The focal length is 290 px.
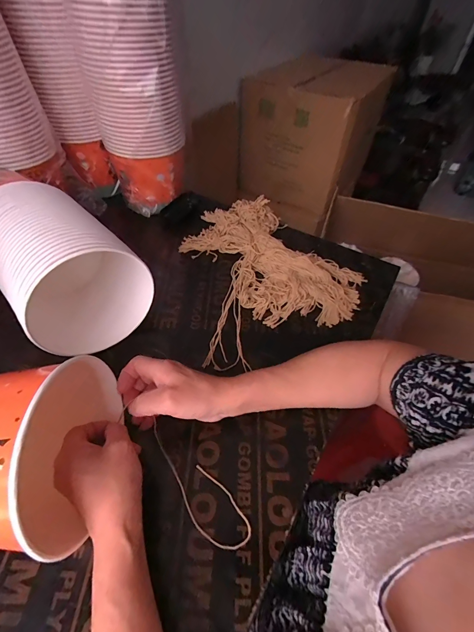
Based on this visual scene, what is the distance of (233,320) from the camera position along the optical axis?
0.47 metres

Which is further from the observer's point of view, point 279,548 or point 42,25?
point 42,25

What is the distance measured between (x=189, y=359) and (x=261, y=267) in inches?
9.09

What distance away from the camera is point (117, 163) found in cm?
59.6

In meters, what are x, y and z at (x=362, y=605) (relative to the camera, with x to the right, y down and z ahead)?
(0.088, 0.203, 0.203)

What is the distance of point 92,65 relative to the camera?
47.9cm

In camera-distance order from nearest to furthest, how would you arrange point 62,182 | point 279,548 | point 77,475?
point 77,475, point 279,548, point 62,182

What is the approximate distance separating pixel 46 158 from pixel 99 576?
65.8 cm

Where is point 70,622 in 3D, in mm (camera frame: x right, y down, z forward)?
(-147, 269, 256)

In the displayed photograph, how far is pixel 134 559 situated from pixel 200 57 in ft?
4.66

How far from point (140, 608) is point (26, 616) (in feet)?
0.41

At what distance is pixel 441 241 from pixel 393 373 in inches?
39.30

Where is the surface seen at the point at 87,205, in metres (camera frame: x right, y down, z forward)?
(-0.337, -0.248, 0.653)

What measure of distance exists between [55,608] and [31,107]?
701 mm

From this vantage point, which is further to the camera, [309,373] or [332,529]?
[309,373]

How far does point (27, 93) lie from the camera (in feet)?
1.64

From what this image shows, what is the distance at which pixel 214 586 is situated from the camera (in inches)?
10.77

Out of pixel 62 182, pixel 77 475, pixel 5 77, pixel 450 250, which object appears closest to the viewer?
pixel 77 475

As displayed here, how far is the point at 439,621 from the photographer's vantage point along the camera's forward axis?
161 mm

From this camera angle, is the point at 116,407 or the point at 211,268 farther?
the point at 211,268

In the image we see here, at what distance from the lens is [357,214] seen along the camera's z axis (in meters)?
1.07

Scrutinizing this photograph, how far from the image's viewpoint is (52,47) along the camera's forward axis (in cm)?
50.4

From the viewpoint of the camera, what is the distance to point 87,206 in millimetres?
655
